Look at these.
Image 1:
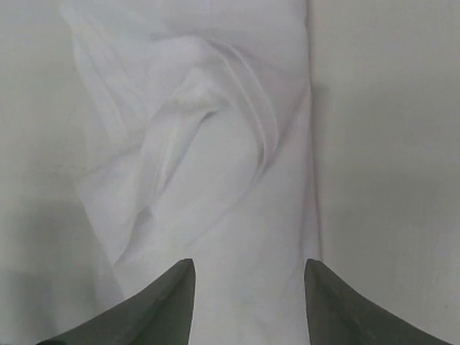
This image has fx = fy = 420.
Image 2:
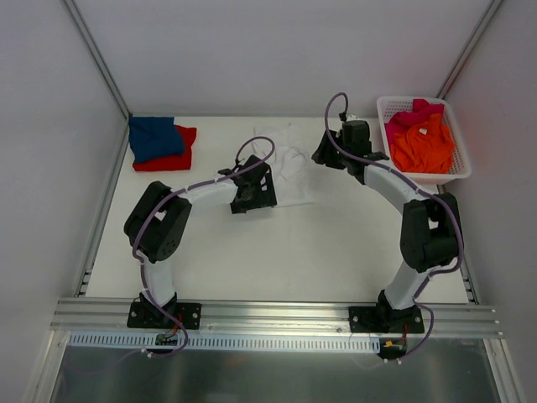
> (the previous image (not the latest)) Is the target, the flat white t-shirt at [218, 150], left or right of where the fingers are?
Left
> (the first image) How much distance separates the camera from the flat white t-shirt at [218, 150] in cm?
Around 29 cm
